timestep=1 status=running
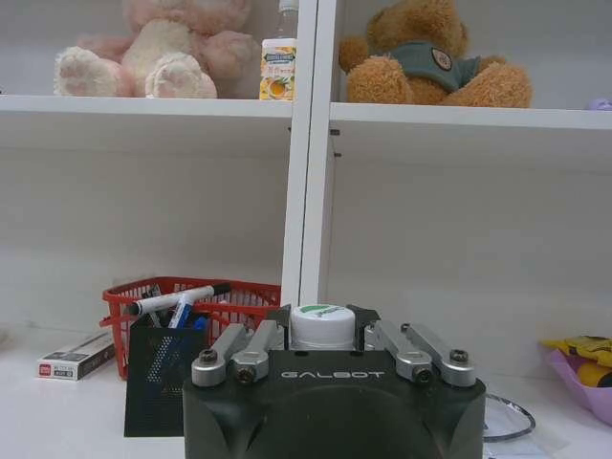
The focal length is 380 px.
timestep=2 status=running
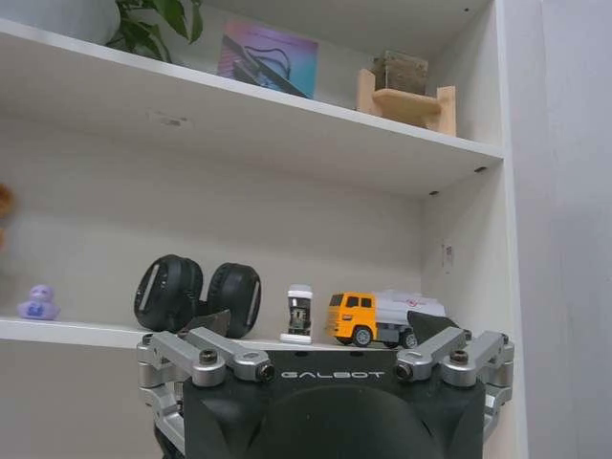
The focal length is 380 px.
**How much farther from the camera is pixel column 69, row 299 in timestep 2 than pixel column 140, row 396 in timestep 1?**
24 cm

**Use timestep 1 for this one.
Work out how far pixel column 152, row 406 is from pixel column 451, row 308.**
45 cm

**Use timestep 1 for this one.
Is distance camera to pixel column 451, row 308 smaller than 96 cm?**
Yep

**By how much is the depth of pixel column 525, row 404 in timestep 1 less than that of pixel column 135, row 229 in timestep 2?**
17 cm

